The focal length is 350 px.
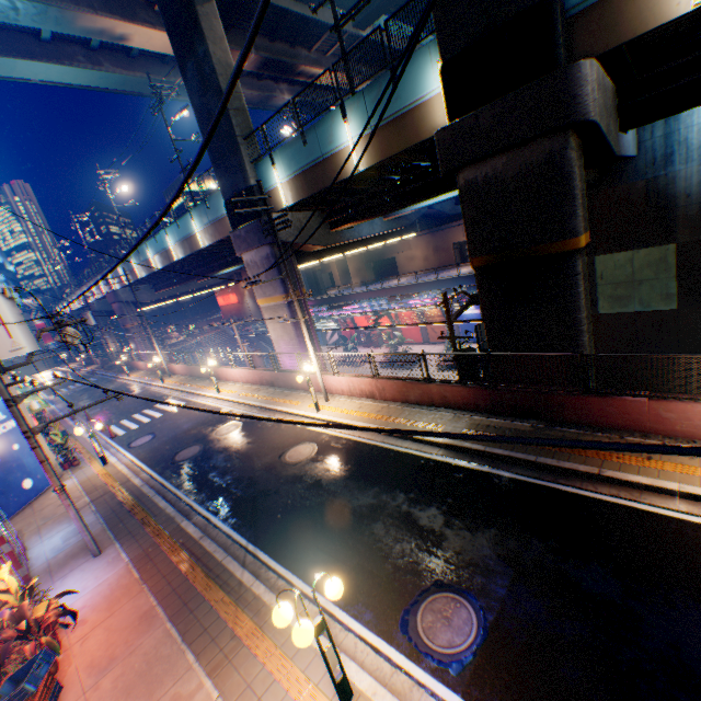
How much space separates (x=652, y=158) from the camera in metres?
15.0

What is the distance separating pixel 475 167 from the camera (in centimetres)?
1081

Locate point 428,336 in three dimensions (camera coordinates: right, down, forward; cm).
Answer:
(899, -157, 4025)

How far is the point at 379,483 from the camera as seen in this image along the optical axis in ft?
34.0

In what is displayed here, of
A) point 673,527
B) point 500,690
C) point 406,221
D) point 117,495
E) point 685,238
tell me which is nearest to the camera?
point 500,690

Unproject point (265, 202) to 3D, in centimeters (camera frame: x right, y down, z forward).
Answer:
(-348, -608, 1435)

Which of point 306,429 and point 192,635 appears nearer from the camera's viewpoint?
point 192,635

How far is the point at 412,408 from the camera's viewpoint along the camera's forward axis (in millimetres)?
13867

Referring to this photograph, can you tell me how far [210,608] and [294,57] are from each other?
129ft

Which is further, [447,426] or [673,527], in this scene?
[447,426]

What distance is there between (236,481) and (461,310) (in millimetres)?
17654

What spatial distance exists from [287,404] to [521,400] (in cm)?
1098

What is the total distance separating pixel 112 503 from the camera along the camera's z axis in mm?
13008

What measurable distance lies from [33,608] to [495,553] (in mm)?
10059

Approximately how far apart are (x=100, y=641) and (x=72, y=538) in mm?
5460

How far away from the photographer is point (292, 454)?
43.8ft

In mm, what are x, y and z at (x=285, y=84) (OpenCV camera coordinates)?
(-6868, -27992, 36938)

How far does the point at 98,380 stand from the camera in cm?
4225

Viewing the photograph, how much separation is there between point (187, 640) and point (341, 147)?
1636 centimetres

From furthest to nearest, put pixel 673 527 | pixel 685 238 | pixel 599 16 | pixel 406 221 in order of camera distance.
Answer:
pixel 406 221, pixel 685 238, pixel 599 16, pixel 673 527

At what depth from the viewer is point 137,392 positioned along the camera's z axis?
99.7ft

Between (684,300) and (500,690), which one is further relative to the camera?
(684,300)

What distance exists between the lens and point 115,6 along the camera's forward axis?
69.8ft
